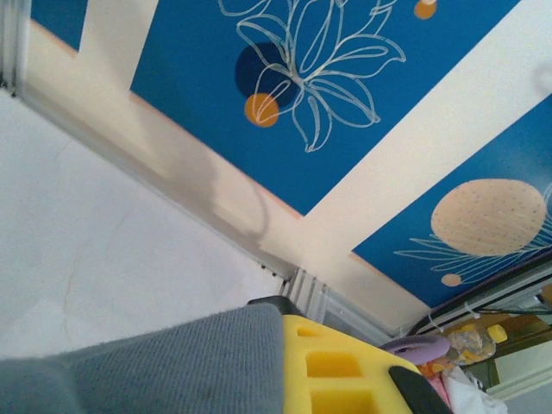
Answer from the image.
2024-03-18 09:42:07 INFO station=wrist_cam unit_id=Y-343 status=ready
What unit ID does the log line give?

Y-343

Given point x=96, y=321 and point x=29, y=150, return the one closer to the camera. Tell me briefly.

That would be point x=96, y=321.

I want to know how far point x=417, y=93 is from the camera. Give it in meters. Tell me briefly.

Estimated at 0.499 m.

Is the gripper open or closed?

Can't tell from this view

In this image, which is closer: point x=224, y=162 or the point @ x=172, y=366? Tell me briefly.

The point @ x=172, y=366, I think.

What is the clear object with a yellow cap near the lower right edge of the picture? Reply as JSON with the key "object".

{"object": "bottle"}

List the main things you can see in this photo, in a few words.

Blue and cream patterned wall, white surface, yellow part, grey fabric, bottle, purple item

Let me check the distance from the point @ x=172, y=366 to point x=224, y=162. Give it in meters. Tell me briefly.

I get 0.619 m.

